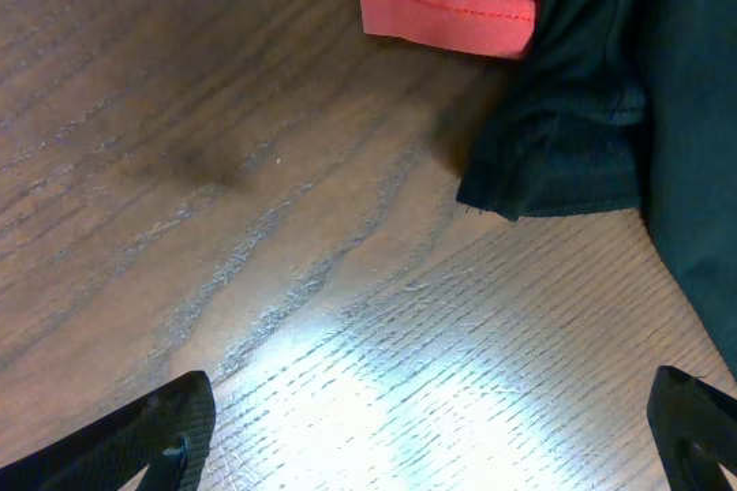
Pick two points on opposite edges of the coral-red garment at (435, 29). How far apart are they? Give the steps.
True size ≈ 5.4 cm
Edge pixels: (365, 29), (532, 29)
Apparent size = 532 − 365 = 167 px
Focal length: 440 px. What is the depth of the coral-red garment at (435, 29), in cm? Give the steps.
Depth = focal length × true size ÷ apparent size = 440 × 5.4 ÷ 167 = 14.2 cm
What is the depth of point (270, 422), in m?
0.169
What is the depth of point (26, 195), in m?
0.139
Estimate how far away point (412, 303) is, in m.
0.170
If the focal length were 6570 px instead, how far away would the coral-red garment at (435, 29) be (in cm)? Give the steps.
Depth = focal length × true size ÷ apparent size = 6570 × 5.4 ÷ 167 = 212.4 cm
